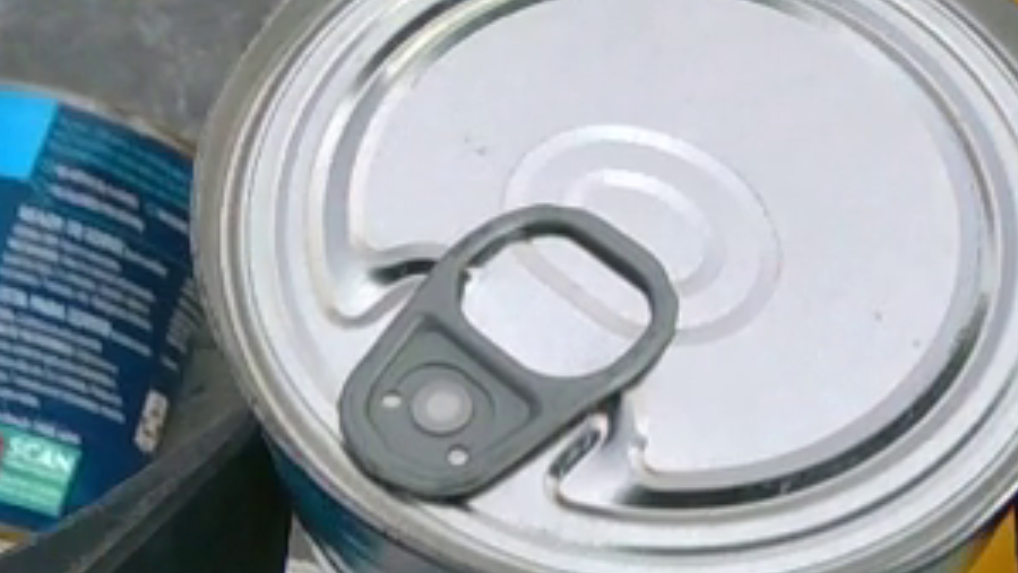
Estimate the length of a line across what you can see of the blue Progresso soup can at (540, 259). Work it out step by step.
Physical span ≈ 7.1 cm
Opposite edges: (251, 51), (964, 565)
Apparent span = sqrt((964 - 251)^2 + (565 - 51)^2) = 879 px
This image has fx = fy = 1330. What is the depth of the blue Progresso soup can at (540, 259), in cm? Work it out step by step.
Depth = focal length * physical span / apparent span = 1330 * 7.1 / 879 = 10.7 cm
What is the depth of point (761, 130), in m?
0.111
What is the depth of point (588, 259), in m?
0.105
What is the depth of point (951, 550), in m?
0.101
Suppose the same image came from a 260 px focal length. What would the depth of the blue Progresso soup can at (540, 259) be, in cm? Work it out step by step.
Depth = focal length * physical span / apparent span = 260 * 7.1 / 879 = 2.1 cm
